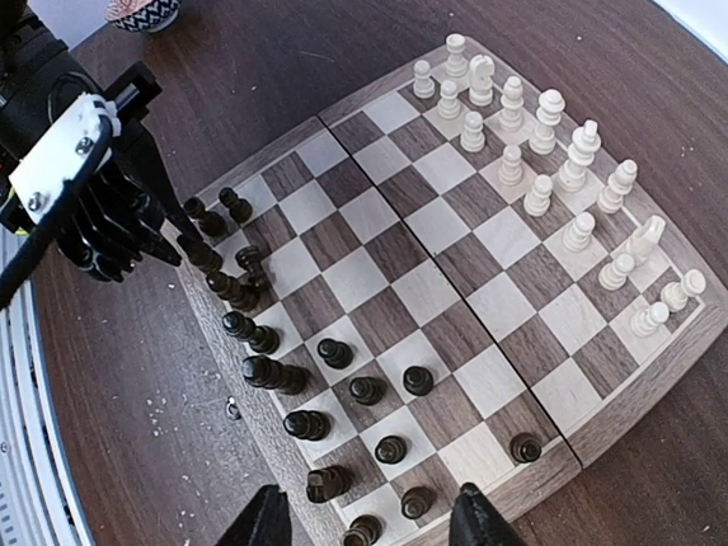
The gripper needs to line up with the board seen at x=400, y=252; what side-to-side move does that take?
right 21 millimetres
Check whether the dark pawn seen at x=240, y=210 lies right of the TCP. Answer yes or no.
no
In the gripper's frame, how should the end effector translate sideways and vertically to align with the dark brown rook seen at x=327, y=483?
left 18 millimetres; down 77 millimetres
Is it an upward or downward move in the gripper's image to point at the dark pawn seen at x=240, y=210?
up
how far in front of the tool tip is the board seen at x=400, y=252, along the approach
173 millimetres
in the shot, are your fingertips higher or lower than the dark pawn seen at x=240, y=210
lower
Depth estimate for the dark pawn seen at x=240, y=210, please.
275 millimetres
